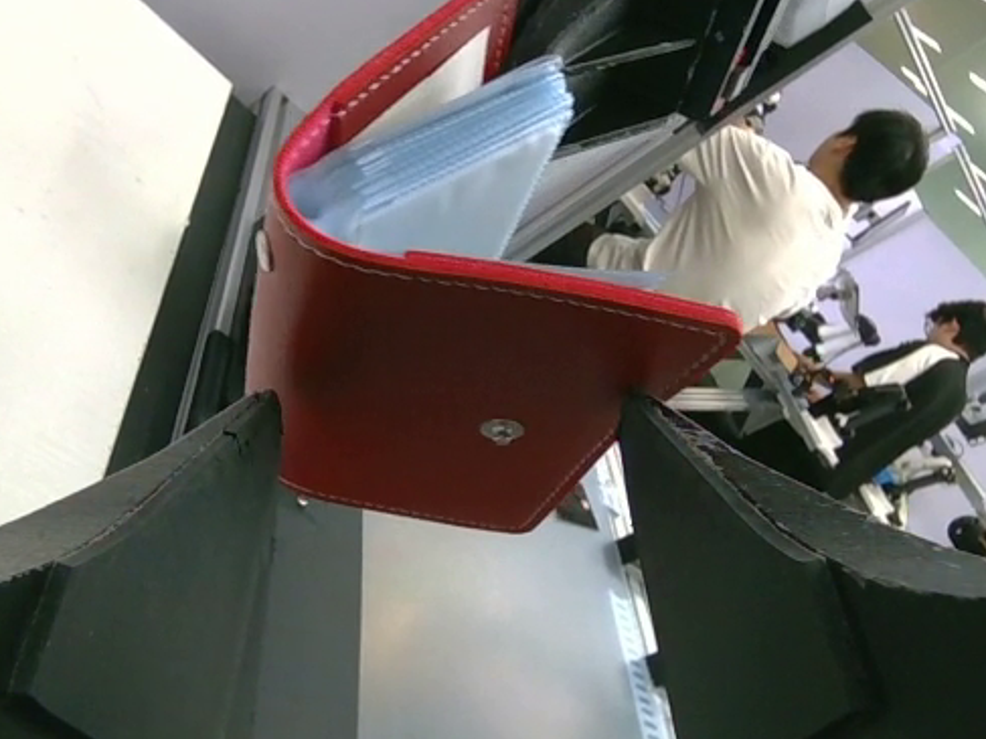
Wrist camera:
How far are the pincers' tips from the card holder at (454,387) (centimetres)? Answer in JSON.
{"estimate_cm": 1.0}
